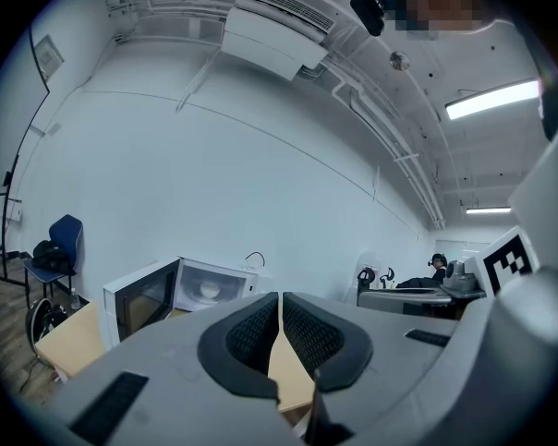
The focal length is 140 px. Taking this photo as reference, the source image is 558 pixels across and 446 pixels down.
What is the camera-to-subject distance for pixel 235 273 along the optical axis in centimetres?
54.4

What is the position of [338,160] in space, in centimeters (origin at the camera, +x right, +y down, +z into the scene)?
(71.2, -75.1, 151.4)

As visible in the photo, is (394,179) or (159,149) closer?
(159,149)

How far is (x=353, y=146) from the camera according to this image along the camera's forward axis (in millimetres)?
1640

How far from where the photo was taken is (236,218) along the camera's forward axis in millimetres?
1062

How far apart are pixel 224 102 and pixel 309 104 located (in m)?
1.020

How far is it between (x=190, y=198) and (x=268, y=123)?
3.263 ft

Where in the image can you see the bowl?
(208, 288)

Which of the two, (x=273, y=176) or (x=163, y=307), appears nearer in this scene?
(x=163, y=307)

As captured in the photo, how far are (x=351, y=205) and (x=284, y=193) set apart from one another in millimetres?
919

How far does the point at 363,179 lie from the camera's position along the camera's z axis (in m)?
1.687

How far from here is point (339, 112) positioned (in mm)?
1579

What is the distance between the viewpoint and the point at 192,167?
3.027 feet

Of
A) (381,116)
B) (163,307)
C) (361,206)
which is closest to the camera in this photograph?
(163,307)

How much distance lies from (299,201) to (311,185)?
233mm

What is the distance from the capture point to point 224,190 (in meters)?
1.024

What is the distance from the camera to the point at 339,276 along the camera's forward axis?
1506 mm

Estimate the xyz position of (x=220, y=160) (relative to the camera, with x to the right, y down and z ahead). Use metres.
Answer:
(-0.467, -0.503, 1.009)
